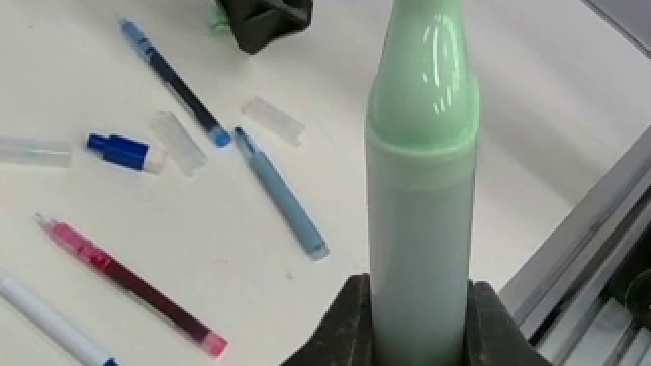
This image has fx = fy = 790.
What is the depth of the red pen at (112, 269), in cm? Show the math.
True size ≈ 12.4 cm
Opposite edges: (37, 215), (223, 350)
Size in pixels = √((223 − 37)² + (350 − 215)²) = 230 px
Distance from the camera = focal length × true size ÷ size in pixels = 790 × 12.4 ÷ 230 = 42.6 cm
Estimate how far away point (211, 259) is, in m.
0.45
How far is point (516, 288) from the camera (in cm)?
54.1
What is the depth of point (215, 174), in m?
0.49
